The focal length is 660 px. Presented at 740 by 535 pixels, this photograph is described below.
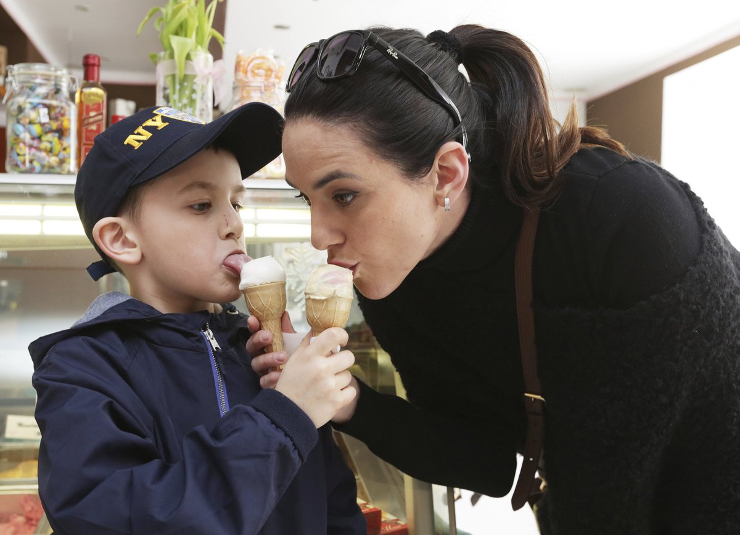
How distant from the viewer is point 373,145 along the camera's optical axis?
1.42m

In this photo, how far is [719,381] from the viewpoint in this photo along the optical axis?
4.88 feet

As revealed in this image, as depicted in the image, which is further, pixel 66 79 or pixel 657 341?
pixel 66 79

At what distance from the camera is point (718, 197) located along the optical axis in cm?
782

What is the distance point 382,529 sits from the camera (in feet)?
6.61

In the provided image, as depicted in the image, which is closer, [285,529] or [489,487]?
[285,529]

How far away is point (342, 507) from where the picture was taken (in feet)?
5.36

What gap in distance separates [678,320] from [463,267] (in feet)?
1.66

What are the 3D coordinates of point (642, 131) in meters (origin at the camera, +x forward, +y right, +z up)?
(9.04, 3.73, 1.86)

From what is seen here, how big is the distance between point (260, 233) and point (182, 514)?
1.19 metres

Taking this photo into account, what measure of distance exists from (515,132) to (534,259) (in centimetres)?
30

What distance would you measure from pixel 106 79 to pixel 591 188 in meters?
9.10

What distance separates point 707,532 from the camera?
59.4 inches

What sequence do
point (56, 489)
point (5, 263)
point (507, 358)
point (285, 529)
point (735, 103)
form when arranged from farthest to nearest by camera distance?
point (735, 103) > point (5, 263) > point (507, 358) > point (285, 529) > point (56, 489)

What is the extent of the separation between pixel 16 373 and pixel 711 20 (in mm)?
7430

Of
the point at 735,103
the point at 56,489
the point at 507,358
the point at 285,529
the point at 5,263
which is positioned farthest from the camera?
the point at 735,103

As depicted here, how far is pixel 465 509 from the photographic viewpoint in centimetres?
218

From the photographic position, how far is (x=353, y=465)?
226cm

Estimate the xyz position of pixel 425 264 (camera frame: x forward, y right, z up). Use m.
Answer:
(1.69, 0.14, 0.01)

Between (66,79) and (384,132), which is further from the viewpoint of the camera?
(66,79)

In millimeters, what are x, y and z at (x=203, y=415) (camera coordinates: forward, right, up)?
(1347, -339, -303)

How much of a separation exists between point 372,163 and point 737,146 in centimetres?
759

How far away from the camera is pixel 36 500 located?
222cm
